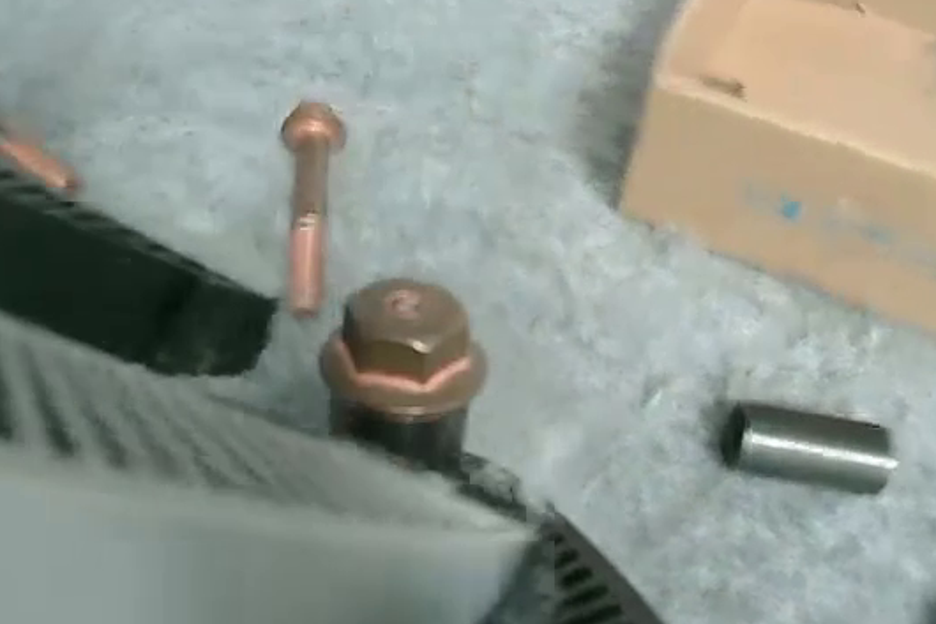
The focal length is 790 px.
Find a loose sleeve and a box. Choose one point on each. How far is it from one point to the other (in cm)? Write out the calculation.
Loose sleeve: at (811, 444), depth ≈ 18.9 cm
Box: at (837, 191), depth ≈ 20.6 cm
Offset across the image ≈ 6.4 cm
Depth offset = 20.6 − 18.9 = 1.7 cm
Distance = √(offset across the image² + depth offset²) = √(6.4² + 1.7²) = 6.6 cm
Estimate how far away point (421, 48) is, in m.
0.30
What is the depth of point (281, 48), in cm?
29.5
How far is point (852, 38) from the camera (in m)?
0.31
